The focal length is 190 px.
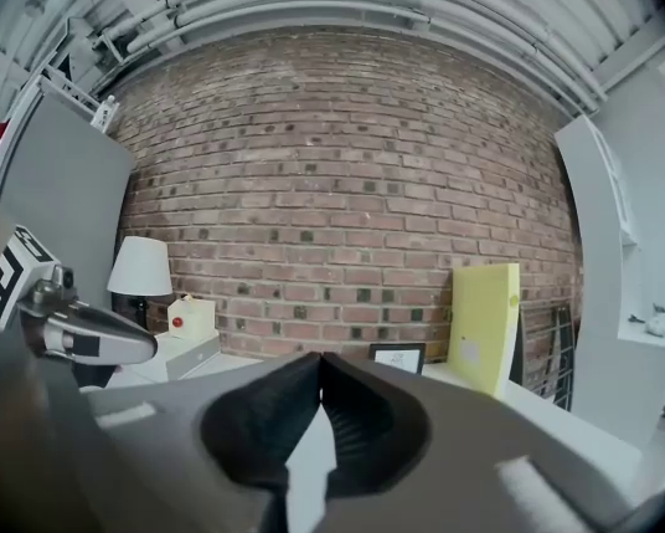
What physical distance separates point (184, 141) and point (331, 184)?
68.7 cm

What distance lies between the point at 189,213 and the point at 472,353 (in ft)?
3.328

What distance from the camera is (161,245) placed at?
46.3 centimetres

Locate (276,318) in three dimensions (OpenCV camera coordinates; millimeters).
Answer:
(-174, 163, 558)

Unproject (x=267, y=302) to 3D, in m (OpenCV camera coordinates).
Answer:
(-0.202, 0.113, 0.559)

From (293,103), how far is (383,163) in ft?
1.445

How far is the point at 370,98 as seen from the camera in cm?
60.5

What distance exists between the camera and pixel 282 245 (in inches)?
22.40

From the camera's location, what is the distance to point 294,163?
0.581m

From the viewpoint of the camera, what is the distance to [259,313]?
1.826 feet

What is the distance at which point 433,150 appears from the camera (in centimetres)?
59.9

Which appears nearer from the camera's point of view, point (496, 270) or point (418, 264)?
point (496, 270)

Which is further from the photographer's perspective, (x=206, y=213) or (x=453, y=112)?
(x=453, y=112)

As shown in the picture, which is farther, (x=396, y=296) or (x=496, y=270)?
(x=396, y=296)

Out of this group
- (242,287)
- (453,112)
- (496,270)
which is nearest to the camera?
(496,270)

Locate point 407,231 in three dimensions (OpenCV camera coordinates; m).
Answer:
(0.243, -0.111, 0.582)

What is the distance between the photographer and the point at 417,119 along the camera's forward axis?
1.985ft

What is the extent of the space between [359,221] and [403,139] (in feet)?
1.238

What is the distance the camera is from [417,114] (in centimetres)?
60.7

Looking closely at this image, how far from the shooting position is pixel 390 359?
45.7cm

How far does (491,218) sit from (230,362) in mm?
1047

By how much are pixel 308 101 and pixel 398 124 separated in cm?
36.9

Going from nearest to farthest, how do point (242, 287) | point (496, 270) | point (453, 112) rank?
point (496, 270) < point (242, 287) < point (453, 112)
